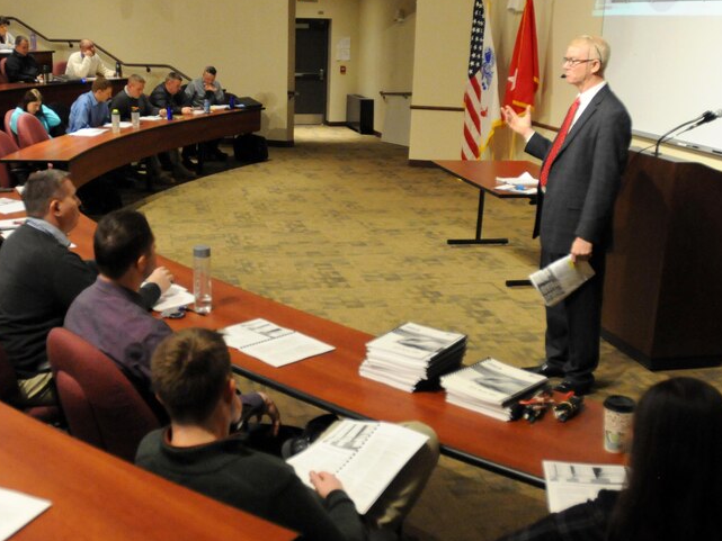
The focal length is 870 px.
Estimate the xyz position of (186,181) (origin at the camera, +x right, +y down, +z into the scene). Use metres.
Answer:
(-1.93, -0.98, 9.41)

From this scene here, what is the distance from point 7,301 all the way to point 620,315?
10.4ft

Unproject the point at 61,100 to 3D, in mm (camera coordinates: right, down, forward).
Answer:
(-3481, -1979, 9748)

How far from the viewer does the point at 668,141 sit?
250 inches

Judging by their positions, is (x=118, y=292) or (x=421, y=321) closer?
(x=118, y=292)

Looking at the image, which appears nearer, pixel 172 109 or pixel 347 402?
pixel 347 402

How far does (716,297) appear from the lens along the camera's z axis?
4.52 meters

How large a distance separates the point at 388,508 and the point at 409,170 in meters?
8.70

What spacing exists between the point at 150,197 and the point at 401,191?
2639mm

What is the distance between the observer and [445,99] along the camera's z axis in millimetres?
10903

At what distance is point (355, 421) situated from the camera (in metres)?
2.38

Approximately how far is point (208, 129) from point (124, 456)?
768 cm

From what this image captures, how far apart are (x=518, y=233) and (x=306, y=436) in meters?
5.25

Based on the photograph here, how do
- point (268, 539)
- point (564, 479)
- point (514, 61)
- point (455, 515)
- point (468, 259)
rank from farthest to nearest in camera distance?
point (514, 61), point (468, 259), point (455, 515), point (564, 479), point (268, 539)

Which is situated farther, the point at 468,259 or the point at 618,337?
the point at 468,259

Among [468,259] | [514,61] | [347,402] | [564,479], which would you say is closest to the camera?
[564,479]

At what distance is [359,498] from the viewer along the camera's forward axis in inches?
80.0

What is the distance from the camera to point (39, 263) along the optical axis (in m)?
2.89

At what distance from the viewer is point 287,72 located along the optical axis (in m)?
12.3

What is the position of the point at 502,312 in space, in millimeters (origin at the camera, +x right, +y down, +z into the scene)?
(853, 251, 5369)

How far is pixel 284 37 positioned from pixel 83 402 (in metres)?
10.5

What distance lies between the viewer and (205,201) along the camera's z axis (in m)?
8.32

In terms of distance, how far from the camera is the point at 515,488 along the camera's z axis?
10.9 ft
